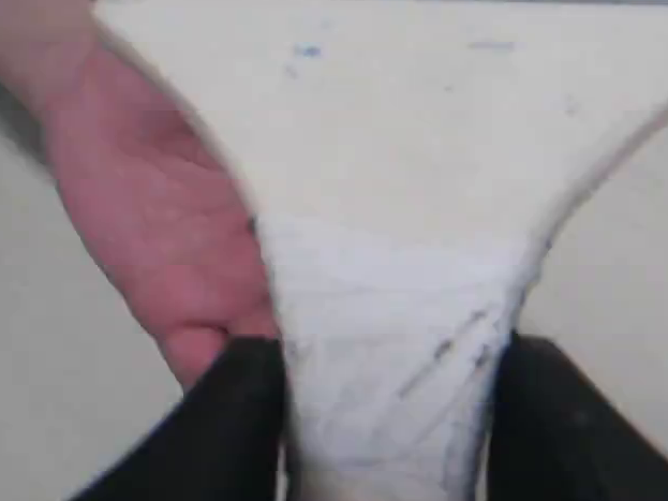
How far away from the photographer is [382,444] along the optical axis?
10.0 cm

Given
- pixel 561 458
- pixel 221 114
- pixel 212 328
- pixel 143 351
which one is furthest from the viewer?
pixel 143 351

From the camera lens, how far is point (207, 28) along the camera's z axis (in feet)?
0.361

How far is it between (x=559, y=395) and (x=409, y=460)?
0.66 inches

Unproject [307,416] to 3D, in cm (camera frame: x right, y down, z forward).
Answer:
(-0.3, 1.7, 10.2)

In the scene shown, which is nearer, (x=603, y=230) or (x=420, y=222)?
(x=420, y=222)

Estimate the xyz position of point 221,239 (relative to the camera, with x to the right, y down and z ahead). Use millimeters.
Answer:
(-30, -3, 260)

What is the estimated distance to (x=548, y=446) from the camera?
0.090 meters

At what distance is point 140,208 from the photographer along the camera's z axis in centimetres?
26.5

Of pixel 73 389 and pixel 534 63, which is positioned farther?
pixel 73 389

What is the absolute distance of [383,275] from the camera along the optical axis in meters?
0.102

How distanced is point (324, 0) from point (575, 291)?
0.308m

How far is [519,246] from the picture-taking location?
0.101m

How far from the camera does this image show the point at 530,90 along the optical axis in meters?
0.105

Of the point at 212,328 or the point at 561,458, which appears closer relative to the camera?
the point at 561,458

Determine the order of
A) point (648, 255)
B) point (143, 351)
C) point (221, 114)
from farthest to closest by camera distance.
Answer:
point (143, 351)
point (648, 255)
point (221, 114)

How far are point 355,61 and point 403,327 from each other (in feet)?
0.101

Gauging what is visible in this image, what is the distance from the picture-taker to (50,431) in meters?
0.450

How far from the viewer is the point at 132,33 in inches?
4.35

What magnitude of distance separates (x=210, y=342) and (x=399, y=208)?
161 mm

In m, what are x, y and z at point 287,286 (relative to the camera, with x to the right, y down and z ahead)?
(-0.005, 0.004, 0.103)

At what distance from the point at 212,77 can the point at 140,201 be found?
0.162 metres

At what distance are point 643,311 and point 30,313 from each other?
0.291 m
